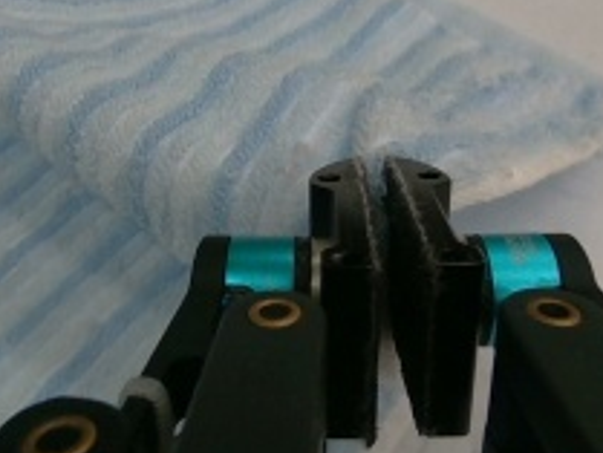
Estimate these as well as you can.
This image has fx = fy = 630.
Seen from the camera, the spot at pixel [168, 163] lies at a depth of 0.154 m.
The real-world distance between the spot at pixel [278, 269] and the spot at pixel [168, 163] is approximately 0.078 m.
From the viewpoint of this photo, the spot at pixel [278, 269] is 0.085 m away.
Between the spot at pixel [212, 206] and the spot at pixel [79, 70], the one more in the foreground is the spot at pixel [212, 206].
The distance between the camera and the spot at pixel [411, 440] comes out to 0.137 m.
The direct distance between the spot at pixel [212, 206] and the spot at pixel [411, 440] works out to 0.068 m.
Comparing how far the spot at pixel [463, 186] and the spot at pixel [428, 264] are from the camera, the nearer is the spot at pixel [428, 264].
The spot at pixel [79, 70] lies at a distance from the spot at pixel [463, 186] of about 0.108 m.
